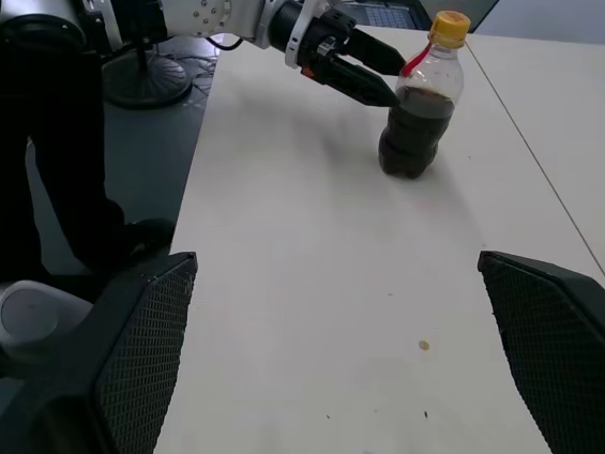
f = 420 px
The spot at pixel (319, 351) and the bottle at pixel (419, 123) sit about 21.8 centimetres from each other.
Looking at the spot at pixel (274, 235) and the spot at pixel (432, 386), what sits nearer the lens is the spot at pixel (432, 386).
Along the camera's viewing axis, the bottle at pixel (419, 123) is 37.7 centimetres out.
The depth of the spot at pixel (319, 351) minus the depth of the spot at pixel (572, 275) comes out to 21.9 centimetres.
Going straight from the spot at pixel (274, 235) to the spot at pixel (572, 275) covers 29.3 centimetres.
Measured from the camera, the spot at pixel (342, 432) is 26.4 centimetres away.
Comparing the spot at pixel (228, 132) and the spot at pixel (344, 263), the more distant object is the spot at pixel (228, 132).
